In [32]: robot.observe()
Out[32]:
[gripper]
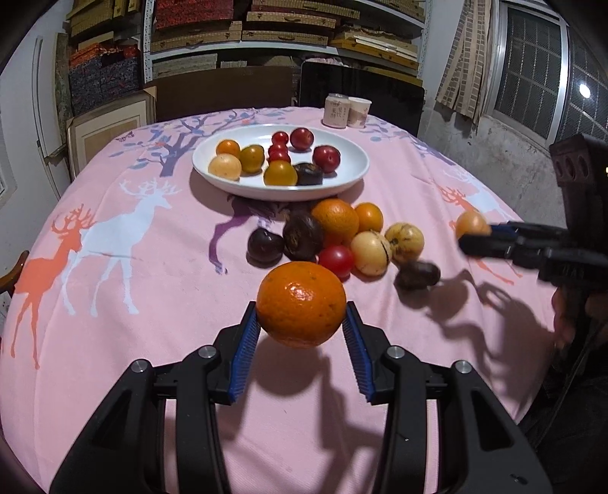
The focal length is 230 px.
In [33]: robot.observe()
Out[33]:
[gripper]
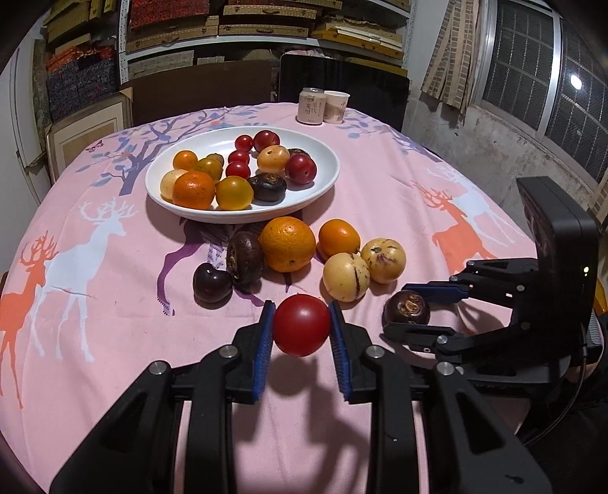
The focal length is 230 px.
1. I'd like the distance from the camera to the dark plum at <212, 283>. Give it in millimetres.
164mm
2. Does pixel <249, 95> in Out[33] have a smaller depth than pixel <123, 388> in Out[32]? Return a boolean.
false
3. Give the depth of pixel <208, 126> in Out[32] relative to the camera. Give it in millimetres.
496mm
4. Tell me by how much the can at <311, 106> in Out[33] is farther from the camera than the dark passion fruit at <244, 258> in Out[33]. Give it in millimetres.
310mm
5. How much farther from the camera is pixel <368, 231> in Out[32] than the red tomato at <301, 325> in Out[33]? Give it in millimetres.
103mm
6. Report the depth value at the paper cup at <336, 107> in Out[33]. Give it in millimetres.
507mm
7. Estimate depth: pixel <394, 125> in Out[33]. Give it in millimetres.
1538mm
